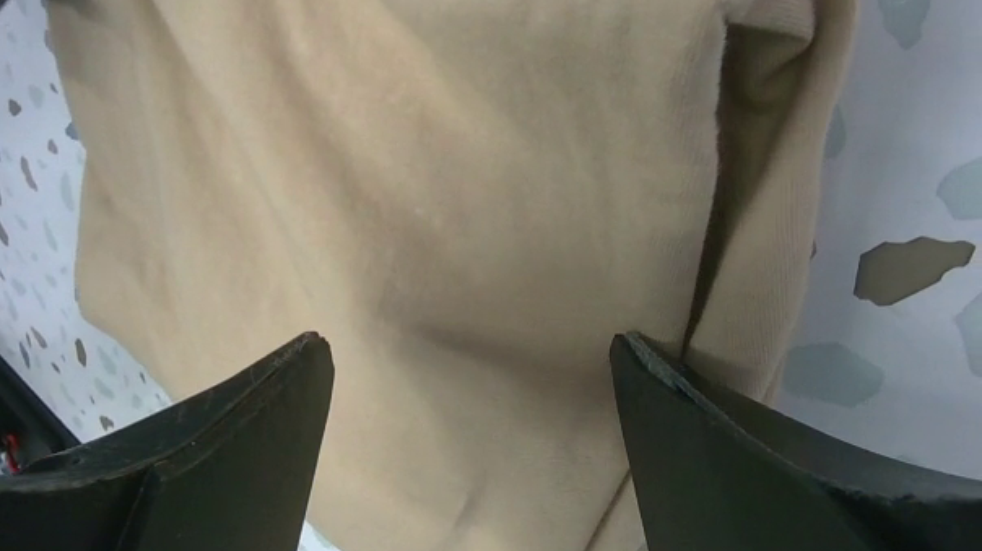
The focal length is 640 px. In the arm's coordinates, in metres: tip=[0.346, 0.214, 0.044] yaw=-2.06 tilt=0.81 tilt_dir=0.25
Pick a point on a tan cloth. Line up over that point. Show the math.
Tan cloth: at (452, 122)
Going straight down, the gripper lands at: (507, 323)
Offset right in the picture ≈ -0.017 m
Offset up in the picture ≈ 0.049 m
Picture right, in the arm's axes = (cos(yaw), sin(yaw)) = (cos(-2.06), sin(-2.06)) = (-0.470, -0.883)
Picture up, in the arm's axes = (-sin(yaw), cos(yaw)) = (0.883, -0.470)
Move = offset right * picture right + offset up * picture up = -0.017 * (-0.470, -0.883) + 0.049 * (0.883, -0.470) = (0.051, -0.008) m
New position = tip + move = (0.346, 0.214) + (0.051, -0.008) = (0.397, 0.206) m
Distance to move = sqrt(0.051^2 + (-0.008)^2) = 0.052 m
Lined up before the move (within 0.02 m)? 0.052 >= 0.02, so no
